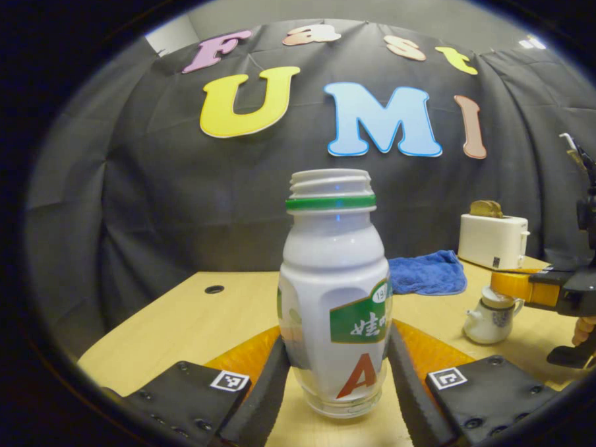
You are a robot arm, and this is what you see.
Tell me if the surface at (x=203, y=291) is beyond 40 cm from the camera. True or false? True
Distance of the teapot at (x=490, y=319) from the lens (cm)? 16.6 cm
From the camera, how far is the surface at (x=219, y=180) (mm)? 647 mm
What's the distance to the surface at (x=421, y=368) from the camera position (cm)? 6.2 cm
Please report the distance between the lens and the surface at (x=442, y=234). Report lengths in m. 0.595 m
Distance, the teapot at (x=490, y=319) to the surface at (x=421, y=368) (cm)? 24.2 cm
